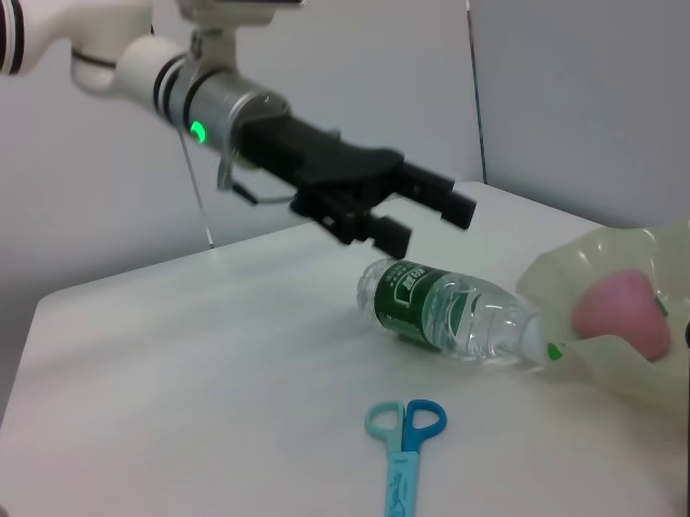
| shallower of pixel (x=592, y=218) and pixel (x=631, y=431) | Pixel (x=631, y=431) |
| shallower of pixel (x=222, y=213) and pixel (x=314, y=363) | Pixel (x=314, y=363) |
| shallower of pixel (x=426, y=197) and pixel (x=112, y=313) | Pixel (x=426, y=197) |
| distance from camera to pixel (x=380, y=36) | 84.8cm |
